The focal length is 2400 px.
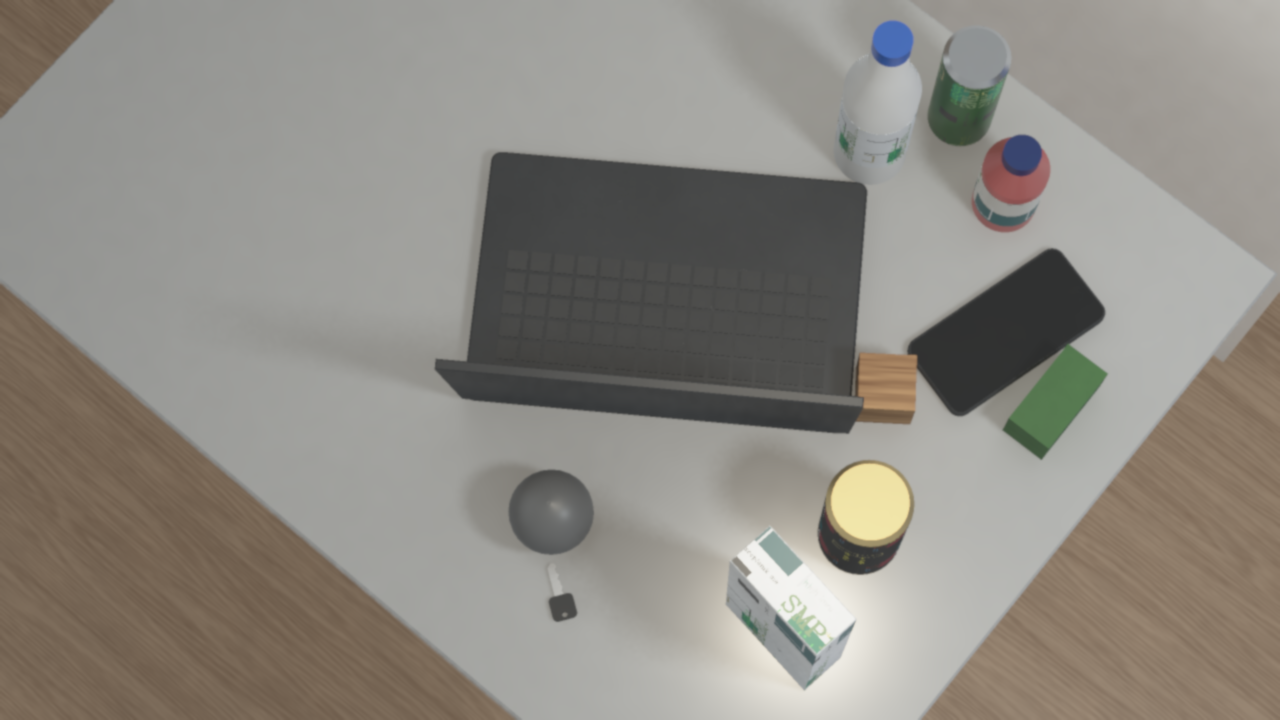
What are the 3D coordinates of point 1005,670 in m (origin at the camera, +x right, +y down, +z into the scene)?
(0.397, 0.337, 2.610)

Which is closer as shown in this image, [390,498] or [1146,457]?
[390,498]

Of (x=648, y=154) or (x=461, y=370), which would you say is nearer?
(x=461, y=370)

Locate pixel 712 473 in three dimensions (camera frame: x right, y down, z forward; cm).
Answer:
(5.8, 9.0, 191.6)

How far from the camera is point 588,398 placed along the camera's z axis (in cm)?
183.5

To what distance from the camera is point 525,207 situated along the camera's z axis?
1.967 meters

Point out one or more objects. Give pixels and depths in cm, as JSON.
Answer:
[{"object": "can", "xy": [968, 85], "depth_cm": 186.1}]

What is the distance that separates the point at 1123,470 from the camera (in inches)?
105.04

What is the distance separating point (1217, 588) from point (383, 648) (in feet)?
3.001

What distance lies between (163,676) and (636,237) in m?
0.955

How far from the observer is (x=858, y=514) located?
1.780 metres

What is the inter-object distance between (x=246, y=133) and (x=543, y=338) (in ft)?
1.017

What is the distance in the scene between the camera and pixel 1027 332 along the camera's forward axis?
193.4cm

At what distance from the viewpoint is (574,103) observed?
2.003 m

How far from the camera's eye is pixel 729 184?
1969mm

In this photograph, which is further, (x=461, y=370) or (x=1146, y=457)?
(x=1146, y=457)

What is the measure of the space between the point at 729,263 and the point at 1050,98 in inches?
25.13

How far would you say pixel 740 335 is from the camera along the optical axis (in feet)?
6.344
